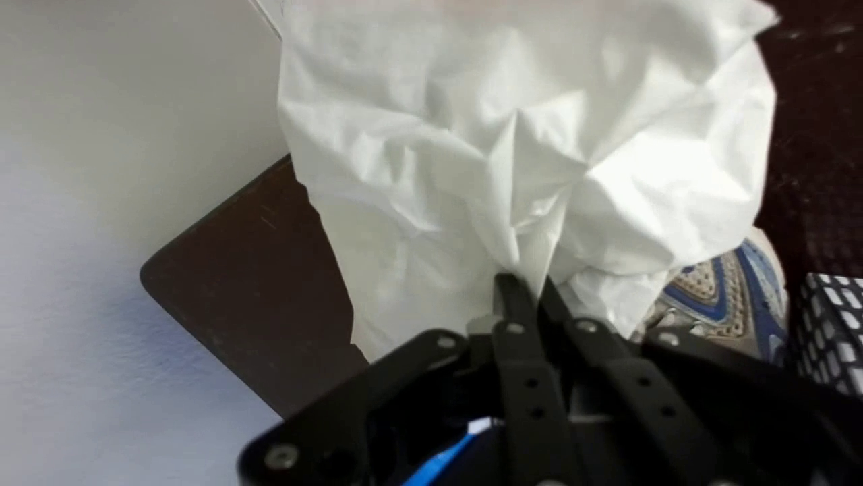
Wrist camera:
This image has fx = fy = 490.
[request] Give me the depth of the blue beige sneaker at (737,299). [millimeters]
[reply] Estimated at 218 mm.
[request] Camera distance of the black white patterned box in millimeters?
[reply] Roughly 229 mm.
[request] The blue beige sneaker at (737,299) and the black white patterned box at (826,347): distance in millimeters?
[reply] ~54 mm
